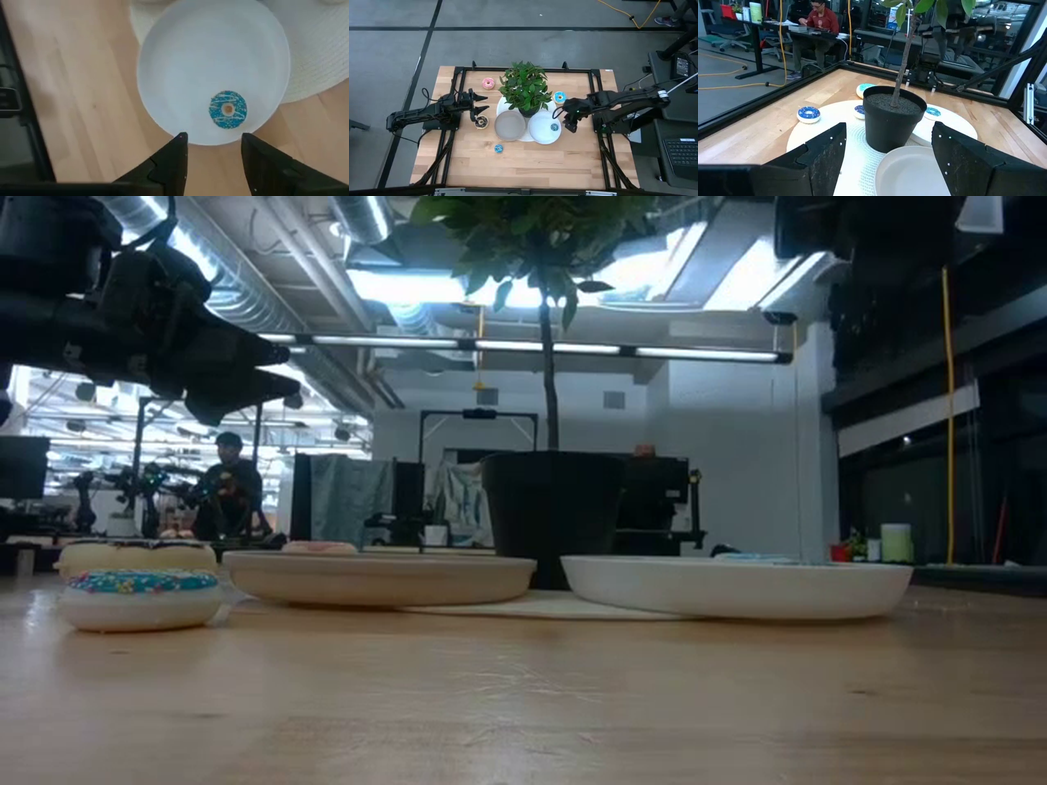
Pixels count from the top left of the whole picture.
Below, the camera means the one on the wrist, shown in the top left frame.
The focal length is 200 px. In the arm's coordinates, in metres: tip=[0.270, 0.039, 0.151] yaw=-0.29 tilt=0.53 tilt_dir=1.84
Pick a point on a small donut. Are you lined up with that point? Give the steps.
Small donut: at (229, 110)
Going straight down, the gripper lands at: (242, 134)
Offset right in the picture ≈ -0.015 m
Offset up in the picture ≈ 0.031 m
Picture right, in the arm's axes = (cos(yaw), sin(yaw)) = (cos(-0.29), sin(-0.29)) = (0.958, -0.286)
Picture up, in the arm's axes = (-sin(yaw), cos(yaw)) = (0.286, 0.958)
Move = offset right · picture right + offset up · picture up = -0.015 · (0.958, -0.286) + 0.031 · (0.286, 0.958) = (-0.006, 0.034) m
Target = tip + move = (0.270, 0.039) + (-0.006, 0.034) = (0.264, 0.073) m
Distance to move = √((-0.006)² + 0.034²) = 0.035 m
Lined up (within 0.02 m)? 0.035 ≥ 0.02, so no
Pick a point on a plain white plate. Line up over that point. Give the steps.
Plain white plate: at (185, 68)
Going straight down, the gripper lands at: (242, 134)
Offset right in the picture ≈ -0.076 m
Offset up in the picture ≈ 0.092 m
Picture right, in the arm's axes = (cos(yaw), sin(yaw)) = (cos(-0.29), sin(-0.29)) = (0.958, -0.286)
Picture up, in the arm's axes = (-sin(yaw), cos(yaw)) = (0.286, 0.958)
Move = offset right · picture right + offset up · picture up = -0.076 · (0.958, -0.286) + 0.092 · (0.286, 0.958) = (-0.046, 0.110) m
Target = tip + move = (0.270, 0.039) + (-0.046, 0.110) = (0.224, 0.149) m
Distance to move = √((-0.046)² + 0.110²) = 0.119 m
Already lined up (within 0.02 m)? 0.119 ≥ 0.02, so no
